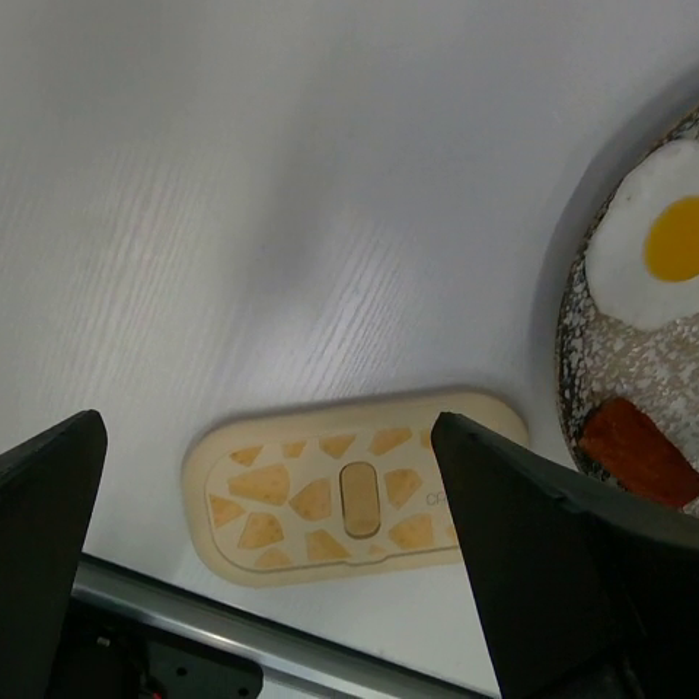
In which lateral direction, left or right, does the speckled plate located at <677, 370> sit relative to the gripper? Reply in plain English.
Going by the photo, right.
Along the approach direction, how far must the gripper still advance to reach the speckled plate located at <677, 370>? I need it in cm. Reply in plain English.
The speckled plate located at <677, 370>: 10.2 cm.
